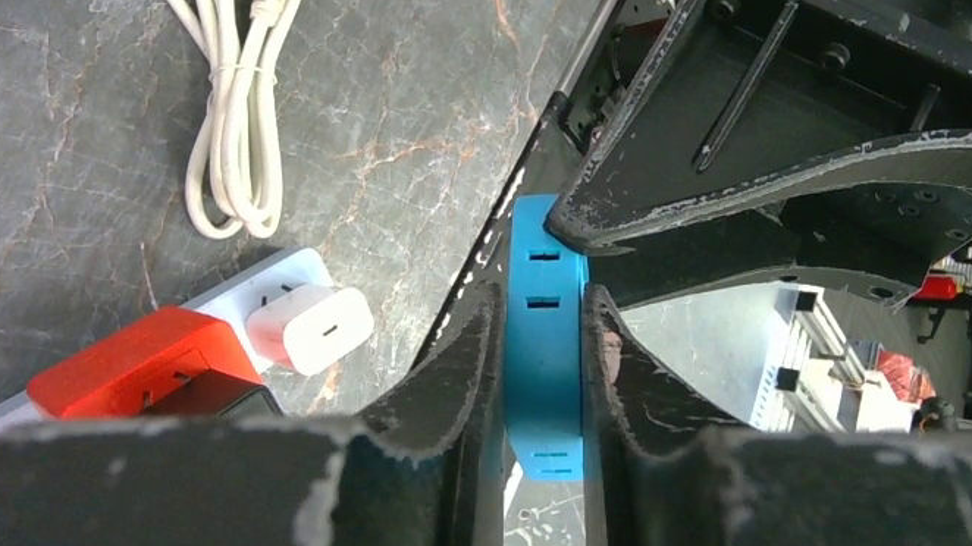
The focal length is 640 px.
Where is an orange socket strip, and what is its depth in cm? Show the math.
Location: (104, 385)
Edge pixels: (28, 392), (238, 339)
Size in pixels = √((238 − 28)² + (392 − 339)²) = 217 px
Actual size ≈ 7.5 cm
Distance from the camera = focal length × actual size ÷ size in pixels = 640 × 7.5 ÷ 217 = 22.1 cm
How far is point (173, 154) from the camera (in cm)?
30.5
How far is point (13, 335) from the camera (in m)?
0.260
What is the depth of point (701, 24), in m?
0.163
